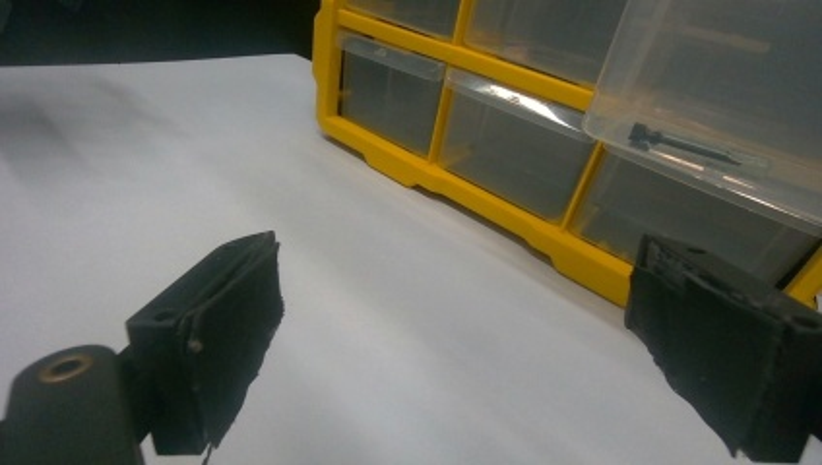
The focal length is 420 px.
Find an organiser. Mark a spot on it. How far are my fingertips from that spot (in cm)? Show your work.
Where the fingertips would meet: at (443, 256), depth ≈ 11.2 cm
Organiser: at (518, 146), depth ≈ 30.1 cm
Forward = object depth - fingertip depth = 30.1 - 11.2 = 18.9 cm
Right of the fingertips ≈ 6.9 cm
Down from the fingertips ≈ -6.8 cm
Distance = √(forward² + right² + down²) = √(18.9² + 6.9² + (-6.8)²) = 21.2 cm
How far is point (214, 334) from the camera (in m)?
0.069
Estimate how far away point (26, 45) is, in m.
0.444
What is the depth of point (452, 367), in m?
0.218
